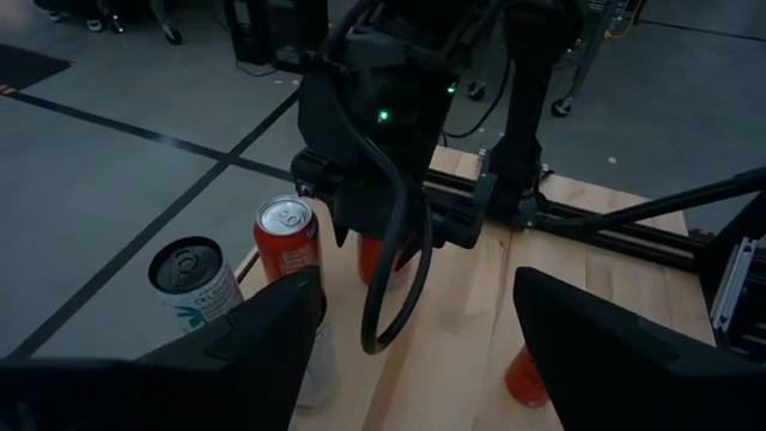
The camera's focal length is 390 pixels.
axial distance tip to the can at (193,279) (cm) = 15.9
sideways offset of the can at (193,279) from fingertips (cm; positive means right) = -15.5
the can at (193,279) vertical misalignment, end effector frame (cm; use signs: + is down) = 8.5
